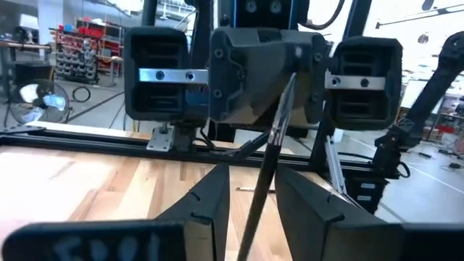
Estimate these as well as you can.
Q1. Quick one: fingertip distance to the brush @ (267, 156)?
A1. The gap between the jaw tips and the brush @ (267, 156) is about 1.0 cm.

